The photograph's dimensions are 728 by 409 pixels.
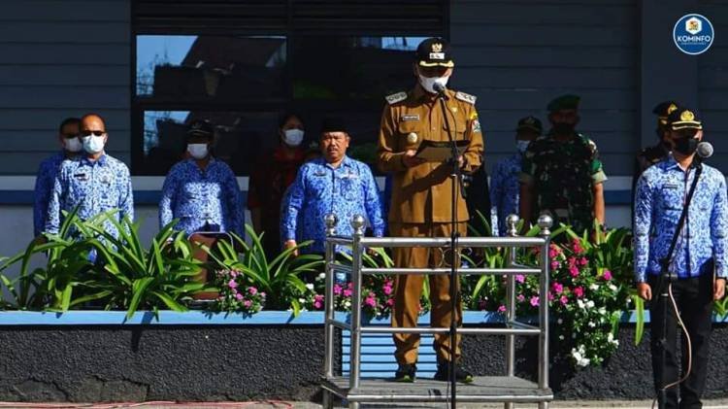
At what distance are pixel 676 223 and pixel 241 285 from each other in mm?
3162

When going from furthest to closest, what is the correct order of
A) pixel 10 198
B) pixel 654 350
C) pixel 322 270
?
pixel 10 198
pixel 322 270
pixel 654 350

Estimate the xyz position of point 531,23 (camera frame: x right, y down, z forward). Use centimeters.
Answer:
(169, -182, 1491)

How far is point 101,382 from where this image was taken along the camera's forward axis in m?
10.3

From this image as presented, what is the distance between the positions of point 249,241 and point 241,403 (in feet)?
11.2

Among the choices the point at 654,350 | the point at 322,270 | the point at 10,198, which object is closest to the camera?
the point at 654,350

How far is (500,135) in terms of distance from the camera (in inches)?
582

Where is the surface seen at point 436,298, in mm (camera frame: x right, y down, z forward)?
(422, 549, 8609)

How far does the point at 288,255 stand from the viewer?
1066 centimetres

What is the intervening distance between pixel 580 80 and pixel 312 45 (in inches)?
108

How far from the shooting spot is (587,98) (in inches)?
590

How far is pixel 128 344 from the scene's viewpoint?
1030cm

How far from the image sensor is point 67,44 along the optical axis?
14.4 meters

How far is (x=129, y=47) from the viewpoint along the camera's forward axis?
47.5 feet

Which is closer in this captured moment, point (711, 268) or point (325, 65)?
point (711, 268)

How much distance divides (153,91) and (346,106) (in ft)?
6.29

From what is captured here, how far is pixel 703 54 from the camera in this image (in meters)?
15.1

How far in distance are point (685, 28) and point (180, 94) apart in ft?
16.5

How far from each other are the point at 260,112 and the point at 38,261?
107 inches

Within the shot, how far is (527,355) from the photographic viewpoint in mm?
10508

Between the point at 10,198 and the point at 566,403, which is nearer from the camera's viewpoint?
the point at 566,403

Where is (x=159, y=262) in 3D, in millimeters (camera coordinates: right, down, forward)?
(-1437, 410, 10383)
